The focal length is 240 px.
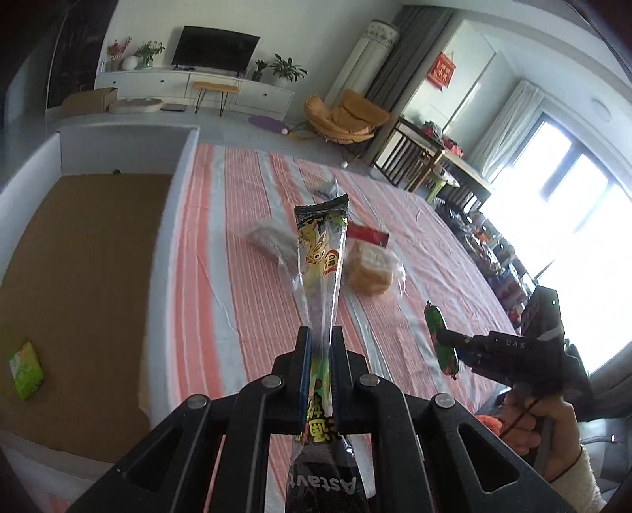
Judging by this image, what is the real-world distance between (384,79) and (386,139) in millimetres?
773

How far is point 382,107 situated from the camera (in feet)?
7.185

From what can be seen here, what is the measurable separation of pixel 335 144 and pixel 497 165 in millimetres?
2278

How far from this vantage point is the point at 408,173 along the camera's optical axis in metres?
2.148

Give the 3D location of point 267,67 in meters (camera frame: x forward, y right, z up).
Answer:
(1.934, -0.574, 2.252)

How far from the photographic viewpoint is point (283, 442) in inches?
7.88

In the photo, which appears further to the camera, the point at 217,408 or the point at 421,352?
the point at 421,352

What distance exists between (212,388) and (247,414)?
184 millimetres

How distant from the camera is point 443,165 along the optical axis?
2.550 meters

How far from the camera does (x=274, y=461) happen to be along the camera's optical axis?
183 mm

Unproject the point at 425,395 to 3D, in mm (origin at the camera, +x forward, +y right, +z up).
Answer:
(307, 159, -186)

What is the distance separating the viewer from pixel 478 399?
342 millimetres

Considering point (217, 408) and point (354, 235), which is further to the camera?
point (354, 235)

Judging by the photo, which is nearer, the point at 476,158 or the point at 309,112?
the point at 309,112

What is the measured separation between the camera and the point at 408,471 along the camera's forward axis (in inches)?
1.59

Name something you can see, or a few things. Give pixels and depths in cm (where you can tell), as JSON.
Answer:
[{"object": "wrapped bread loaf", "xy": [369, 268], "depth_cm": 36.4}, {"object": "red sachet", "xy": [369, 235], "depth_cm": 43.2}, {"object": "brown-bottomed tray", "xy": [79, 284]}, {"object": "small clear-and-blue packet", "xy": [328, 190]}, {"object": "greyish wrapped bar", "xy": [273, 243], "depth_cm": 37.7}, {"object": "long clear snack packet", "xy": [322, 257]}]

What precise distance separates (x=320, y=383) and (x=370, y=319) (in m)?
0.274

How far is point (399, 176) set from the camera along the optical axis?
88.48 inches
